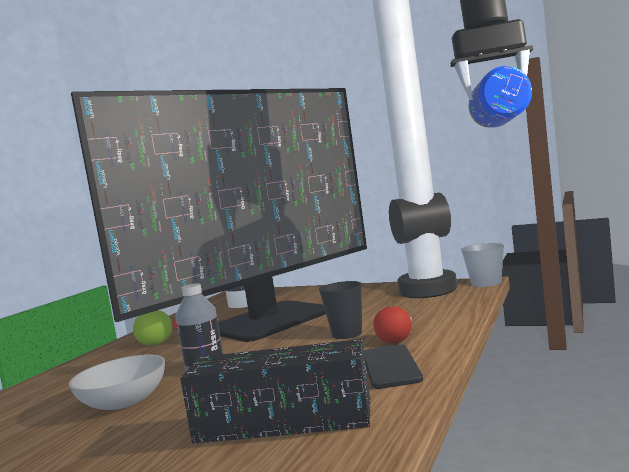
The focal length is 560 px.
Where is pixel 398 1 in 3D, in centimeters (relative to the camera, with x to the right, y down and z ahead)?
(16.8, -46.8, 111.0)

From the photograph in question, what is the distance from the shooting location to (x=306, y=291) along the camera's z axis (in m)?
1.379

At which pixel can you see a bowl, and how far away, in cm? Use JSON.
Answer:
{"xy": [116, 376], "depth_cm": 86.7}

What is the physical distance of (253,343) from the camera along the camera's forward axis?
101.0 centimetres

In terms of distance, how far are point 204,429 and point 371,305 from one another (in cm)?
56.7

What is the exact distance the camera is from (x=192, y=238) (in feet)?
3.375

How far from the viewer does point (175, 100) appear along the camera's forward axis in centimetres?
100.8

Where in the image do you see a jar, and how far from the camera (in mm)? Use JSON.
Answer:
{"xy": [500, 96], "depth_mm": 742}

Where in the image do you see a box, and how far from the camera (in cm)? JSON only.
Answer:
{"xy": [277, 392], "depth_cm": 63.1}

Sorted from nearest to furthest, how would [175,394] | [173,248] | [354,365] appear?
[354,365], [175,394], [173,248]

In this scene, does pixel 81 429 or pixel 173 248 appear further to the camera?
pixel 173 248

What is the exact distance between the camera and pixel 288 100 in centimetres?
117.6

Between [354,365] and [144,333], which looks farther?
[144,333]

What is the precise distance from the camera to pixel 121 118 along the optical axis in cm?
94.4

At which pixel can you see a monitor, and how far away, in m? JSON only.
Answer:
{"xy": [219, 195], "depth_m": 1.066}

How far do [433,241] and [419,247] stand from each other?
32 mm

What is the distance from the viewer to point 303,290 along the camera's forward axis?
4.578 ft

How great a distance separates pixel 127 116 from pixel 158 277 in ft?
0.918

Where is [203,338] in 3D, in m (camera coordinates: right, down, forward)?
(-0.173, 0.160, 0.877)

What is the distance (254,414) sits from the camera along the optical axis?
2.091 feet

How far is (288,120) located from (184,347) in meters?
0.532
